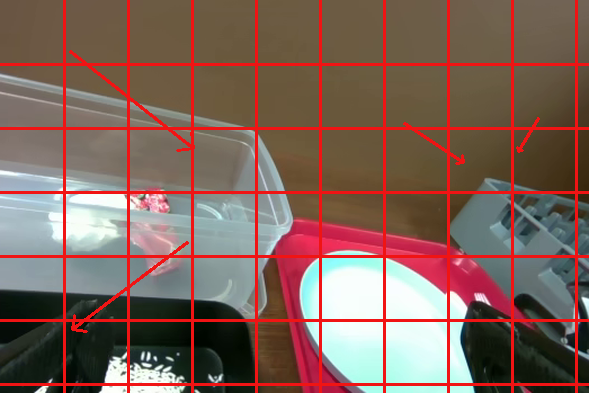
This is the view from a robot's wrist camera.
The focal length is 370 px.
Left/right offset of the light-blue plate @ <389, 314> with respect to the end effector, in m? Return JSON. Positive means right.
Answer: {"right_m": 0.103}
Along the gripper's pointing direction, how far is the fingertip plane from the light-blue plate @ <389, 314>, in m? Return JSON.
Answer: {"estimate_m": 0.207}
